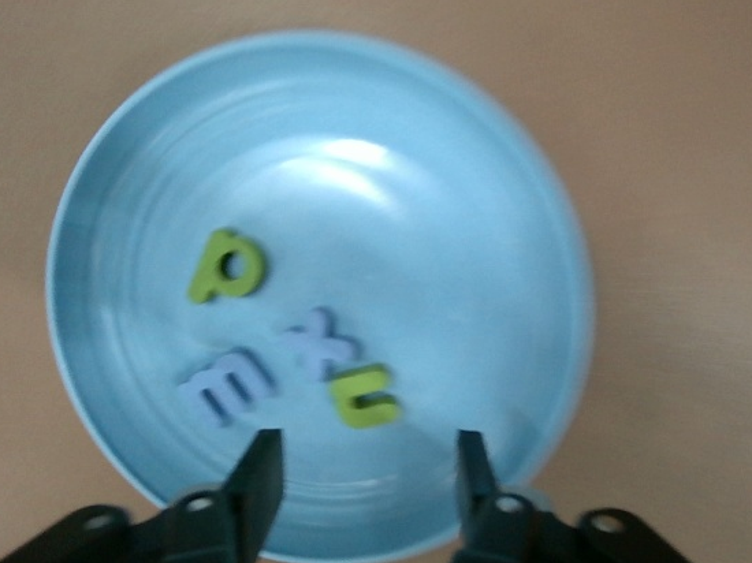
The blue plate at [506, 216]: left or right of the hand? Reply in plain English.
Should be right.

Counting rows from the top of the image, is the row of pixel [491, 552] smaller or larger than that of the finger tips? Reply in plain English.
The row number is larger for pixel [491, 552].

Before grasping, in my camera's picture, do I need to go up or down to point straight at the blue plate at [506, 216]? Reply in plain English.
It has to go up to point at the blue plate at [506, 216].

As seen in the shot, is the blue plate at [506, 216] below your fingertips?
No.

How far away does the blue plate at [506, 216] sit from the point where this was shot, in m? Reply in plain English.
Around 0.190 metres.

